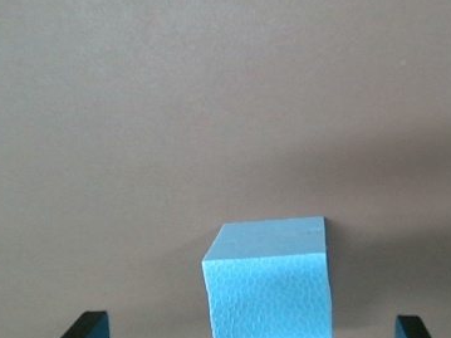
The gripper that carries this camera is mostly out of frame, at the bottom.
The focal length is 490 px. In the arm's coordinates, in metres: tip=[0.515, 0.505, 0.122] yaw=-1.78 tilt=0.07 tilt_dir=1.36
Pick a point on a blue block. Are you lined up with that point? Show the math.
Blue block: at (269, 297)
Spot straight below the gripper: (272, 264)
Gap right in the picture ~ -0.002 m
Gap up in the picture ~ -0.016 m
Picture right, in the arm's axes = (cos(yaw), sin(yaw)) = (cos(-1.78), sin(-1.78)) = (-0.208, -0.978)
Picture up, in the arm's axes = (-sin(yaw), cos(yaw)) = (0.978, -0.208)
Move = gap right * picture right + gap up * picture up = -0.002 * (-0.208, -0.978) + (-0.016) * (0.978, -0.208) = (-0.015, 0.005) m
New position = tip + move = (0.515, 0.505) + (-0.015, 0.005) = (0.500, 0.510) m
Distance to move = sqrt((-0.015)**2 + 0.005**2) = 0.016 m
Lined up (within 0.02 m)? 0.016 < 0.02, so yes
